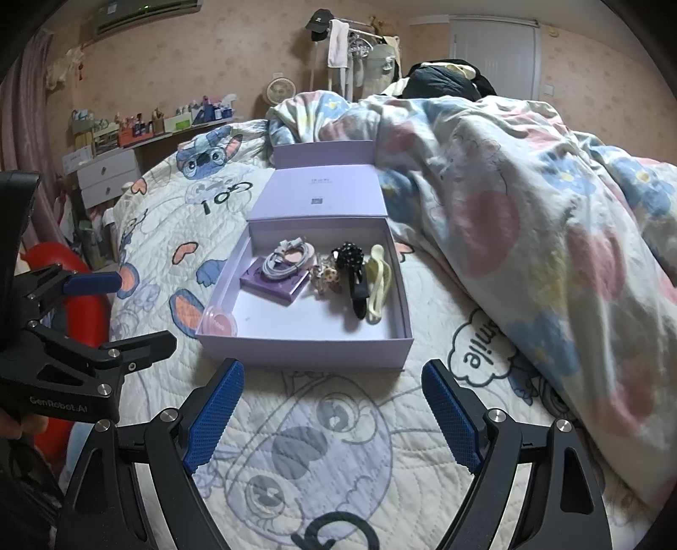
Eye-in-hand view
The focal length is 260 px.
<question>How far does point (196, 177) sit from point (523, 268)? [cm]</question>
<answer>about 86.2 cm</answer>
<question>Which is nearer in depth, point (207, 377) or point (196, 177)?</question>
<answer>point (207, 377)</answer>
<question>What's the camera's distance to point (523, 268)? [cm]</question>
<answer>about 24.6 cm</answer>
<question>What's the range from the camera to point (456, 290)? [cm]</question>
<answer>about 35.6 cm</answer>
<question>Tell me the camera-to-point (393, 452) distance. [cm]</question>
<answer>about 20.9 cm</answer>
